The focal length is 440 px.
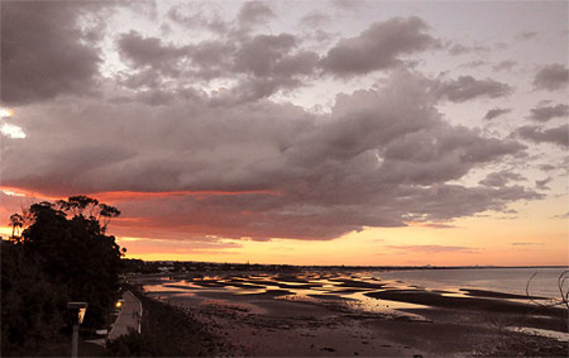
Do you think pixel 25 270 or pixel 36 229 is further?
pixel 36 229

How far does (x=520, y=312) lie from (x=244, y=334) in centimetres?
3884

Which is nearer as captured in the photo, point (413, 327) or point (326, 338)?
point (326, 338)

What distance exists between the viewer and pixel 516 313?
54.5 m

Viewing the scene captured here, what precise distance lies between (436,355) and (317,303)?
1217 inches

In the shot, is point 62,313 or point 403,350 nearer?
point 62,313

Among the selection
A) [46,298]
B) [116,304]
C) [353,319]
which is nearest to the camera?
[46,298]

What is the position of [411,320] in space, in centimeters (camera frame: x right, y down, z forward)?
(1340, 1493, 4631)

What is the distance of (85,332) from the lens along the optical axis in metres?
28.2

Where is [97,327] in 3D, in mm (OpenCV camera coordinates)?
(-12846, 10175, 29984)

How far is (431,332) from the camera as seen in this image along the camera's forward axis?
129 feet

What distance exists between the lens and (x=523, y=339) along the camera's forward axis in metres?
35.2

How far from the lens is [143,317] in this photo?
3566 cm

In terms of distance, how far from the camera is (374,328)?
40.6 metres

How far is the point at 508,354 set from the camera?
100 feet

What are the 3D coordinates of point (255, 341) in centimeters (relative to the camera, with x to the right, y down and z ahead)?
(-221, 1248, 3369)

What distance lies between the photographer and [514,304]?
6488cm

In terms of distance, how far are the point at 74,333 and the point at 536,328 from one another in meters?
40.6

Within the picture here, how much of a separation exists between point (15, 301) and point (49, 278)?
728cm

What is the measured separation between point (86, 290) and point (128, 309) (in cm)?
1266

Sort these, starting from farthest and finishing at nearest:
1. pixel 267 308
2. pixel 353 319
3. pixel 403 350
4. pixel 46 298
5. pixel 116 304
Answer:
pixel 267 308
pixel 353 319
pixel 116 304
pixel 403 350
pixel 46 298

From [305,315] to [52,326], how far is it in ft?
99.7

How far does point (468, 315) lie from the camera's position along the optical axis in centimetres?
5172
